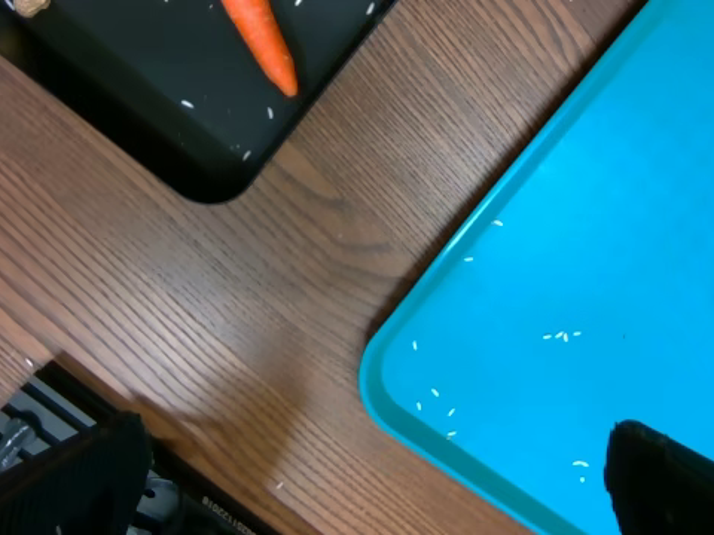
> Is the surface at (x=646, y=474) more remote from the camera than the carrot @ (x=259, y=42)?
No
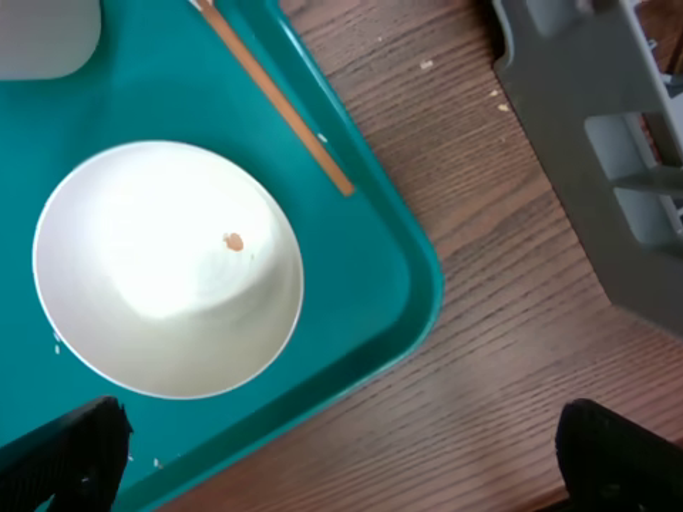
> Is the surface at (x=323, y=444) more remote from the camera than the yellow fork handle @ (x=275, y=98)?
Yes
